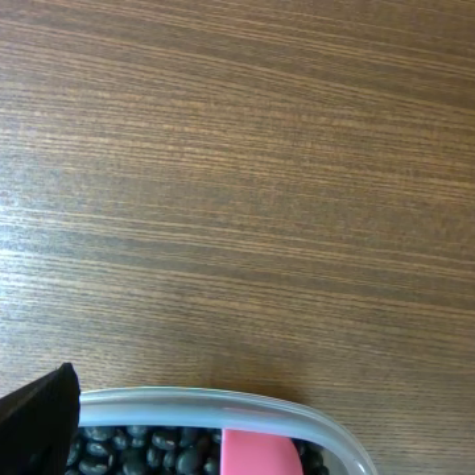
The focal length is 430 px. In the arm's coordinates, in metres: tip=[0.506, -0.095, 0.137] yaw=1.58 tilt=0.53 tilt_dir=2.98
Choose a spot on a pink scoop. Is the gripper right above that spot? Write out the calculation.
Pink scoop: at (257, 454)
Going straight down, the gripper lands at: (262, 321)
Offset right in the picture ~ -0.004 m
Offset up in the picture ~ -0.046 m
Picture right, in the arm's axes = (cos(yaw), sin(yaw)) = (cos(1.58), sin(1.58)) = (-0.009, 1.000)
Picture up, in the arm's axes = (-sin(yaw), cos(yaw)) = (-1.000, -0.009)
Move = offset right * picture right + offset up * picture up = -0.004 * (-0.009, 1.000) + (-0.046) * (-1.000, -0.009) = (0.046, -0.004) m
Target = tip + move = (0.506, -0.095) + (0.046, -0.004) = (0.552, -0.099) m
Distance to move = sqrt(0.046**2 + (-0.004)**2) = 0.046 m
Lined up (within 0.02 m)? 0.046 >= 0.02, so no
